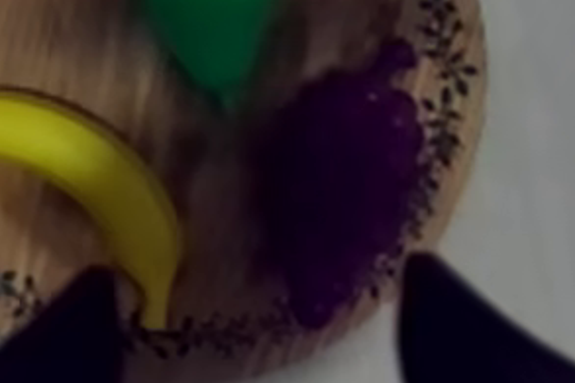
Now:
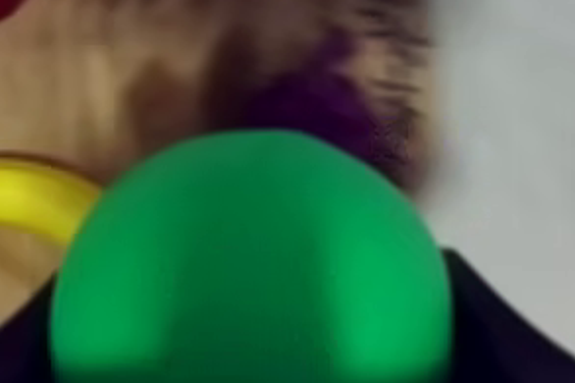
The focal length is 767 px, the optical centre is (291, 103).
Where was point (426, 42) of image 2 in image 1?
[474, 71]
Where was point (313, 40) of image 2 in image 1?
[368, 45]
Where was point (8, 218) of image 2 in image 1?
[28, 159]
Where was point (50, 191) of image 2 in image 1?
[77, 139]
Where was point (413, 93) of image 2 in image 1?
[455, 120]
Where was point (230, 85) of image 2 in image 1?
[277, 72]
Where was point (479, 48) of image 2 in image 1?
[522, 88]
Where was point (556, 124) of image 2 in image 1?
out of view
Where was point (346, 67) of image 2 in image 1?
[395, 79]
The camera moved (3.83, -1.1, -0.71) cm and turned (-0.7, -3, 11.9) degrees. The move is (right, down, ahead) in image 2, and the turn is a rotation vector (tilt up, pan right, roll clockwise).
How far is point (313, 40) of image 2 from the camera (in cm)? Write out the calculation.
Match in image 1: (368, 45)
Lens distortion: small
Without the rotation = (368, 45) rotated by (0.7, 3, -11.9) degrees = (394, 16)
Shift in x = 394 - 313 = 81 px
Pixels from centre = 394 - 291 = 103 px
Depth = (focal length * move right - pixels from centre * move ahead) / shift = (767 * 3.83 - 103 * (-0.71)) / 81 = (2937.61 - (-73.13)) / 81 = 3010.74 / 81 = 37.2 cm
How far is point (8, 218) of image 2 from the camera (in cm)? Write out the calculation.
Match in image 1: (28, 159)
Lens distortion: too large to triangulate
Depth by eye ≈ 32.2 cm
